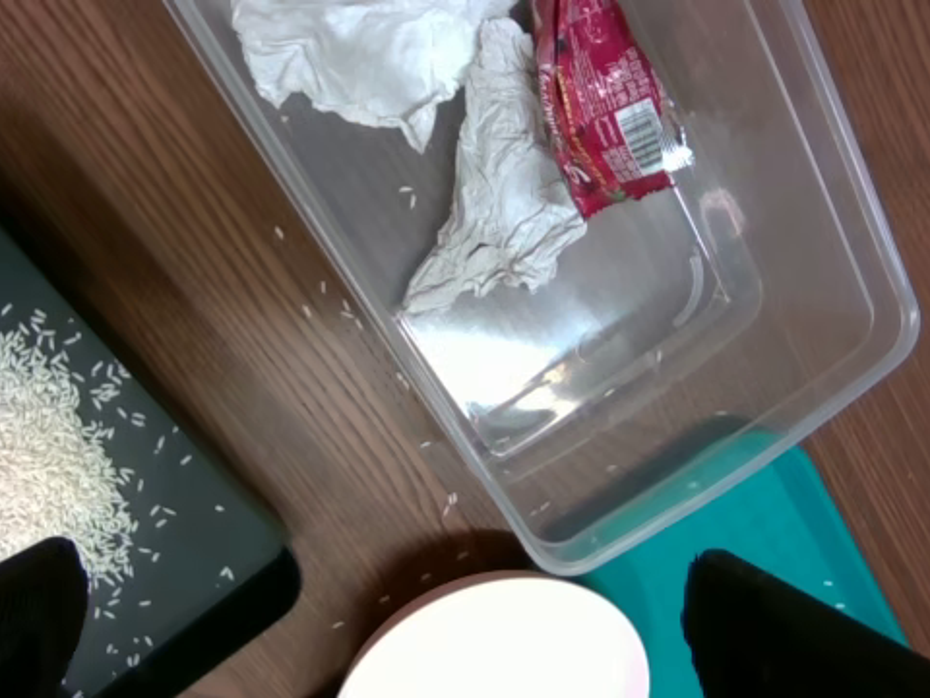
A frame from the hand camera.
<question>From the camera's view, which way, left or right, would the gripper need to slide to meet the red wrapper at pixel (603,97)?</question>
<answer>right</answer>
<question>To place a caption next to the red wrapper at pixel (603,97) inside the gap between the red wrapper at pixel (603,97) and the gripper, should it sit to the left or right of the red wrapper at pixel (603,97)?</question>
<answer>left</answer>
